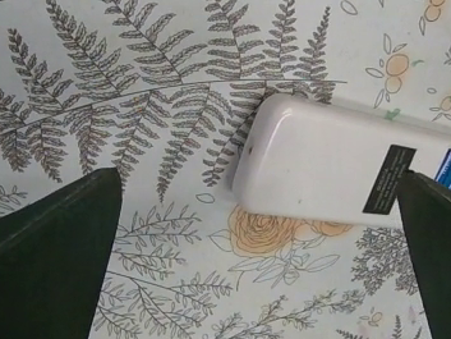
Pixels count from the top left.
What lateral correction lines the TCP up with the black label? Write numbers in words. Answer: six centimetres to the right
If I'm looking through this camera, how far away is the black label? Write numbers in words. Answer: twenty-four centimetres
